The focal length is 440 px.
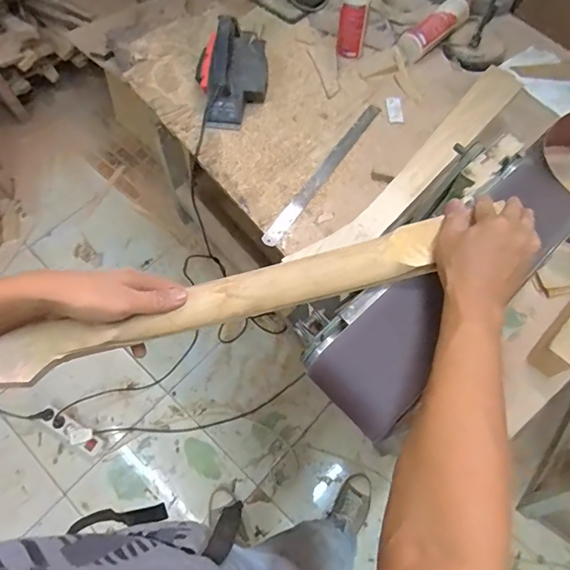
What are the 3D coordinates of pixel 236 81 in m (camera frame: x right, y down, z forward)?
(-0.103, -0.434, 0.940)

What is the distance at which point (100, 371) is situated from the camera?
1458 millimetres

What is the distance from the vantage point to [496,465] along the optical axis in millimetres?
302

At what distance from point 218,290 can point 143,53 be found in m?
0.868

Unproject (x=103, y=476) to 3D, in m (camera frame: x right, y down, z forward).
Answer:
(-0.543, 0.571, 1.313)

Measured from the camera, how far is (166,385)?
1.428m

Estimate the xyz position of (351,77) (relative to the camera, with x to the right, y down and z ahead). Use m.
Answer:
(0.155, -0.481, 1.023)

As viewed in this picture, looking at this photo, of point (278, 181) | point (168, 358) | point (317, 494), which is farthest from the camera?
point (168, 358)

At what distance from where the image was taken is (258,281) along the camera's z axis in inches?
18.75

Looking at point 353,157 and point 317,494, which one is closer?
point 353,157

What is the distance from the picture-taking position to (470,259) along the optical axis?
439mm

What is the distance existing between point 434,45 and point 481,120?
31.2cm

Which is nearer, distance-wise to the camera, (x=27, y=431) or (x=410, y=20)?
(x=410, y=20)

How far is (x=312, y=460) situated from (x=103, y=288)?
1.088 meters

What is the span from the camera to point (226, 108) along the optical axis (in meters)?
0.942

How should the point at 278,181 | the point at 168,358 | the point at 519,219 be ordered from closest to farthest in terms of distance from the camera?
the point at 519,219 < the point at 278,181 < the point at 168,358

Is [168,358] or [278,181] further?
[168,358]

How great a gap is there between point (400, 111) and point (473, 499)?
2.882 ft

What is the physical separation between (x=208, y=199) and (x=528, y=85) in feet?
3.958

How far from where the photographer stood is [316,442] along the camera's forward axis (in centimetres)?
134.8

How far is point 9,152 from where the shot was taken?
1.891 meters

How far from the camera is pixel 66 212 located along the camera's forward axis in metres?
1.706

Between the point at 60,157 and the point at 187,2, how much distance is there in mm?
845
